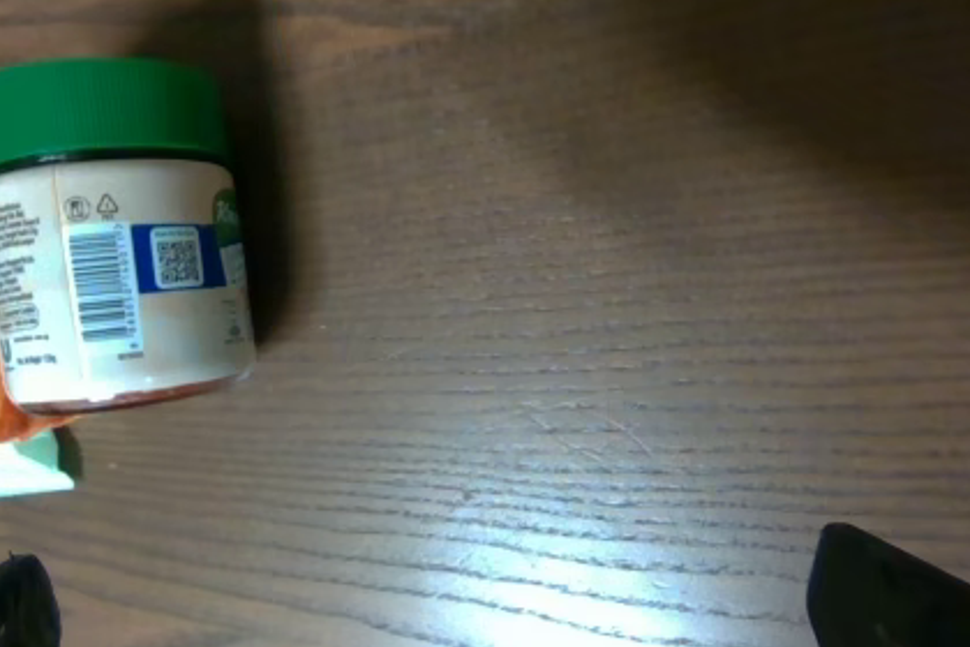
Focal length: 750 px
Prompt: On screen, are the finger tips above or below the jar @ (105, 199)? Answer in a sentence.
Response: The finger tips appear below the jar @ (105, 199) in the image.

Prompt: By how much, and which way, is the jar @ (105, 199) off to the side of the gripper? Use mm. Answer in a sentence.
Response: The lateral move that lines the hand up with the jar @ (105, 199) is 75 millimetres left.

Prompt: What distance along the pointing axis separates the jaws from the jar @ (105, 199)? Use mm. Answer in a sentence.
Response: The remaining forward travel before the fingers are even with the jar @ (105, 199) is 104 millimetres.

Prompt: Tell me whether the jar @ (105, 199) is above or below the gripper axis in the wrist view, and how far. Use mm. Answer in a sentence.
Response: In the wrist camera image, the vertical offset of the jar @ (105, 199) from the gripper's pointing line is 25 millimetres up.

